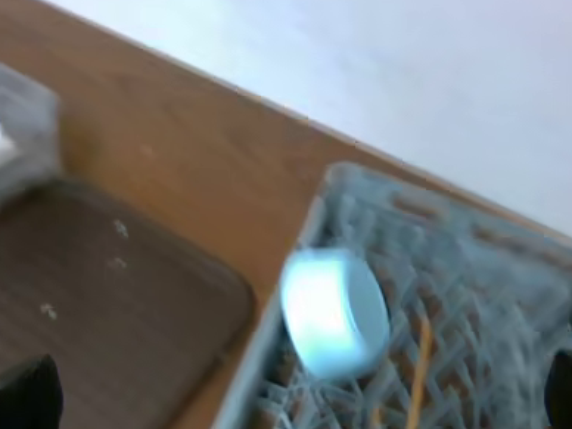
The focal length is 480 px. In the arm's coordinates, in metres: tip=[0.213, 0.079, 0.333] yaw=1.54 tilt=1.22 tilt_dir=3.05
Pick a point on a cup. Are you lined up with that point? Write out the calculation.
Cup: at (335, 308)
Where the gripper would land if lowered straight down: below the image
Gap right in the image ≈ 0.062 m
Gap up in the image ≈ 0.174 m
Image right, in the arm's axes = (cos(yaw), sin(yaw)) = (cos(1.54), sin(1.54)) = (0.031, 1.000)
Image up, in the arm's axes = (-sin(yaw), cos(yaw)) = (-1.000, 0.031)
Move = gap right × image right + gap up × image up = 0.062 × (0.031, 1.000) + 0.174 × (-1.000, 0.031) = (-0.172, 0.067) m
Target = tip + move = (0.213, 0.079) + (-0.172, 0.067) = (0.041, 0.146) m
Distance to move = √((-0.172)² + 0.067²) = 0.185 m
Lined up (within 0.02 m)? 0.185 ≥ 0.02, so no
